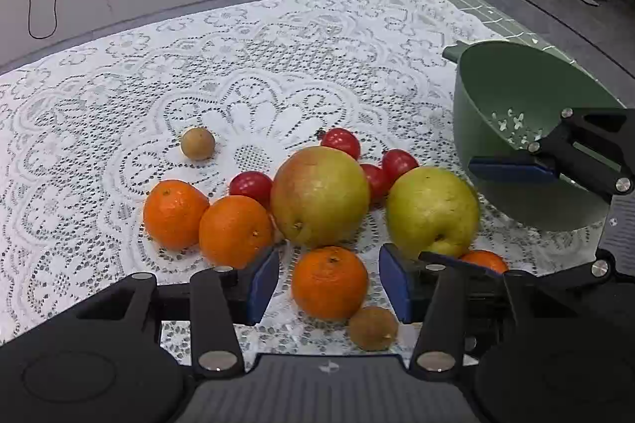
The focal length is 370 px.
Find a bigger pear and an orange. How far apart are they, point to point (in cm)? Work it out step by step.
Bigger pear: at (319, 196), depth ≈ 21.2 cm
Orange: at (329, 284), depth ≈ 19.6 cm
Difference in the image plane ≈ 4.7 cm
Depth difference = 21.2 - 19.6 = 1.6 cm
Straight-line distance = √(difference in the image plane² + depth difference²) = √(4.7² + 1.6²) = 5.0 cm
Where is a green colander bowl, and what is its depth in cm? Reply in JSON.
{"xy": [520, 110], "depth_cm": 35.8}
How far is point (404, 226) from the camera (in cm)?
21.6
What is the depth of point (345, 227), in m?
0.220
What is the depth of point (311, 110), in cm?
34.6
